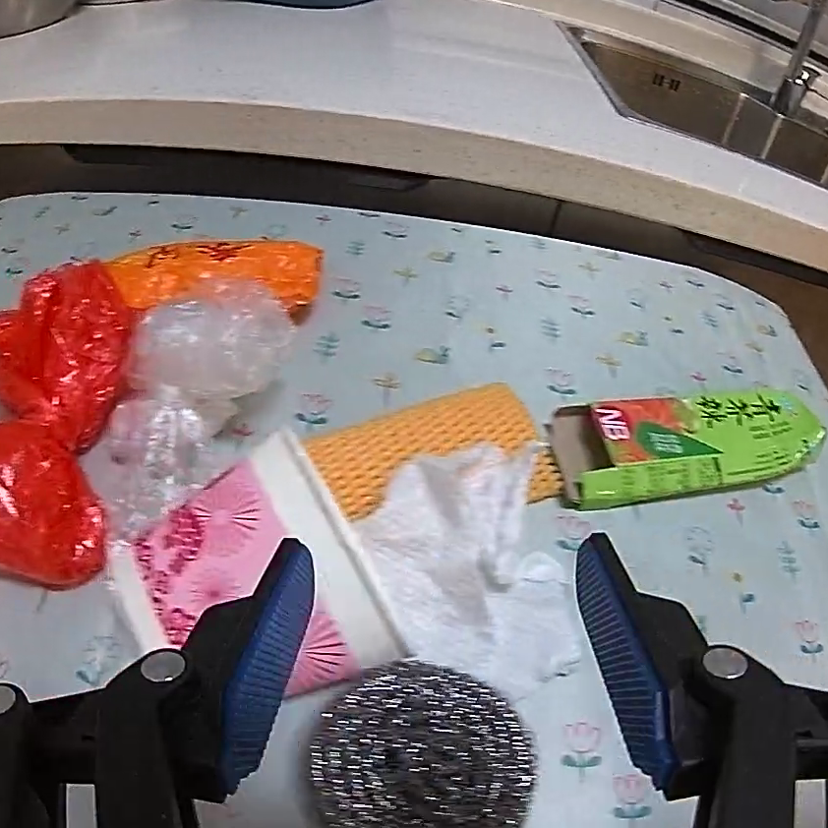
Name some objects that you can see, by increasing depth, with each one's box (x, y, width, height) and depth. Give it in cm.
white crumpled tissue: [353, 444, 227, 256]; 22.3 cm
clear plastic bag: [105, 279, 190, 263]; 23.4 cm
yellow sponge cloth: [303, 383, 258, 138]; 25.2 cm
green cardboard box: [549, 388, 277, 121]; 28.4 cm
orange plastic wrapper: [105, 240, 218, 80]; 29.4 cm

